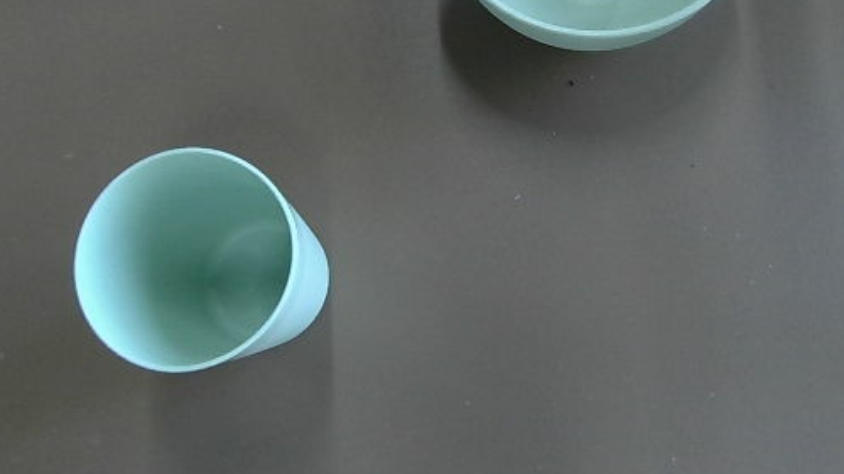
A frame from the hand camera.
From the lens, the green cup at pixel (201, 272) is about 33.9 cm away.
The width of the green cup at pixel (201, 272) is 7.9 cm.
